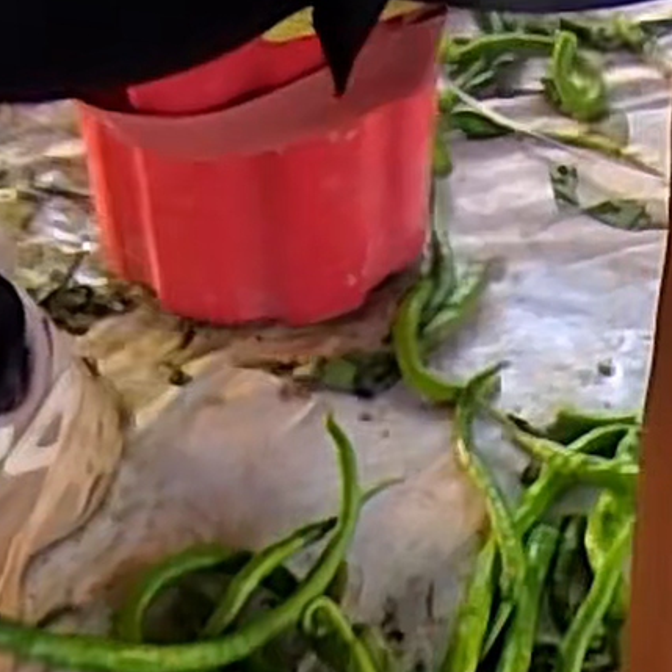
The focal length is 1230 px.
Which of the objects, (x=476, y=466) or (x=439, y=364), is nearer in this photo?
(x=476, y=466)

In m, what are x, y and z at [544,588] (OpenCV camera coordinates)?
(0.095, 0.115, 0.554)

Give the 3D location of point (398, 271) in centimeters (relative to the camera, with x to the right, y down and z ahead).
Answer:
(3.8, -3.7, 73.1)

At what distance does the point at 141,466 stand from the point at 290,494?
7.4 cm

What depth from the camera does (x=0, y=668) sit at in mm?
523

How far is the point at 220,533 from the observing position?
0.59 meters

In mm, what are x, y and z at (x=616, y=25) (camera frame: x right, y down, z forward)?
(210, -232, 911)

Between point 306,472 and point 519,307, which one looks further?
point 519,307

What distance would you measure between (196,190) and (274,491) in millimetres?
159

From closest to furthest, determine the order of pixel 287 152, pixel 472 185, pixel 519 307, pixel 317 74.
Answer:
pixel 317 74 → pixel 287 152 → pixel 519 307 → pixel 472 185

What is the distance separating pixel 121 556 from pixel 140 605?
36 mm

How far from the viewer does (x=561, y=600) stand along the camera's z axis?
550 millimetres

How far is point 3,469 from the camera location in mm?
519

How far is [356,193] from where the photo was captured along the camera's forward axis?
652mm

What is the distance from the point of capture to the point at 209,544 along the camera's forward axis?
58.2cm

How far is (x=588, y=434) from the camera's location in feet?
1.99

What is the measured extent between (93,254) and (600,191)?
1.058ft

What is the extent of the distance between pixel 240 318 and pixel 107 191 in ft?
0.32

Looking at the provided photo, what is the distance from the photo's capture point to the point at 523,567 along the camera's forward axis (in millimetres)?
547

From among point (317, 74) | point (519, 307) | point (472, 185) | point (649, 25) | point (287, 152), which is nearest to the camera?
point (317, 74)

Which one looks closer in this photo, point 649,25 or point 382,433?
point 382,433

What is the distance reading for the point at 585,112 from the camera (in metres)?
0.85

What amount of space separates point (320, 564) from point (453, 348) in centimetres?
18.0
